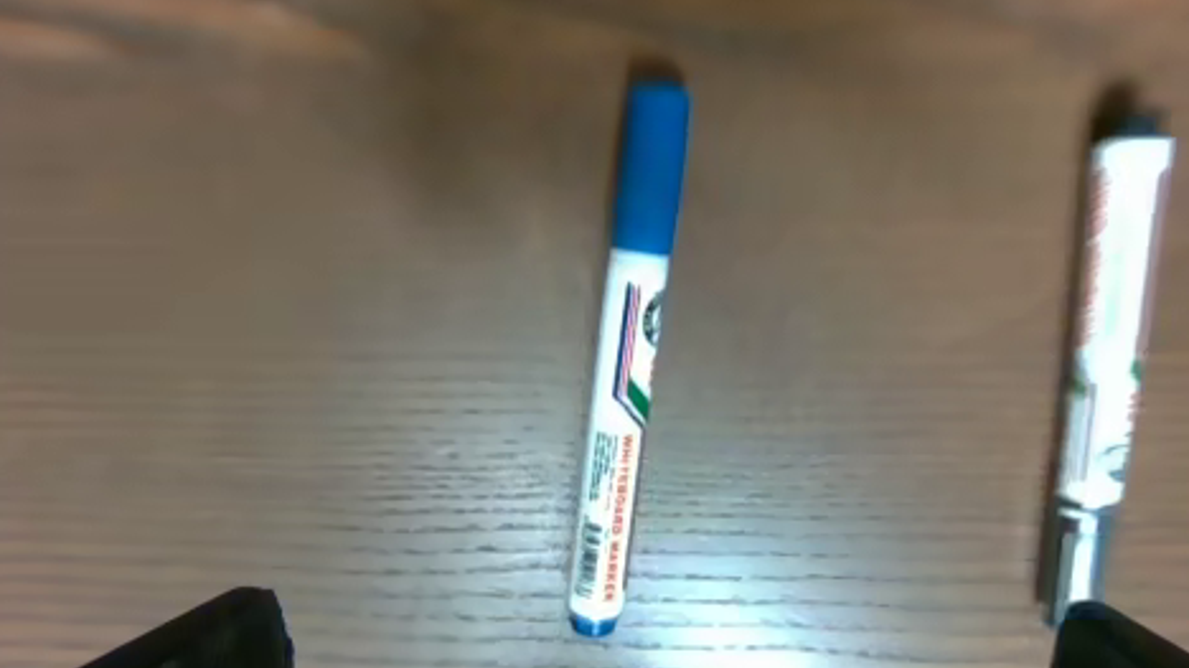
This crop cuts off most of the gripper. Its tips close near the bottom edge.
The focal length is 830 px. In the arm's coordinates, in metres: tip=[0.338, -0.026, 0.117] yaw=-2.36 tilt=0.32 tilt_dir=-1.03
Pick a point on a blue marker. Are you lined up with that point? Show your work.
Blue marker: pixel (621, 372)
Spot straight below the gripper: (625, 417)
Offset right in the image ≈ -0.001 m
Offset up in the image ≈ 0.012 m
Image right, in the arm's axes = (cos(yaw), sin(yaw)) = (cos(-2.36), sin(-2.36)) = (-0.710, -0.704)
Image up, in the arm's axes = (-sin(yaw), cos(yaw)) = (0.704, -0.710)
Move = offset right × image right + offset up × image up = -0.001 × (-0.710, -0.704) + 0.012 × (0.704, -0.710) = (0.009, -0.008) m
Target = tip + move = (0.338, -0.026) + (0.009, -0.008) = (0.347, -0.034) m
Distance to move = √(0.009² + (-0.008)²) = 0.012 m
Lined up (within 0.02 m)? 0.012 < 0.02, so yes
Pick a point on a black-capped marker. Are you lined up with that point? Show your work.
Black-capped marker: pixel (1108, 372)
Spot straight below the gripper: (625, 417)
Offset right in the image ≈ 0.124 m
Offset up in the image ≈ 0.012 m
Image right, in the arm's axes = (cos(yaw), sin(yaw)) = (cos(-2.36), sin(-2.36)) = (-0.710, -0.704)
Image up, in the arm's axes = (-sin(yaw), cos(yaw)) = (0.704, -0.710)
Move = offset right × image right + offset up × image up = 0.124 × (-0.710, -0.704) + 0.012 × (0.704, -0.710) = (-0.080, -0.096) m
Target = tip + move = (0.338, -0.026) + (-0.080, -0.096) = (0.258, -0.122) m
Distance to move = √((-0.080)² + (-0.096)²) = 0.125 m
Lined up (within 0.02 m)? 0.125 ≥ 0.02, so no
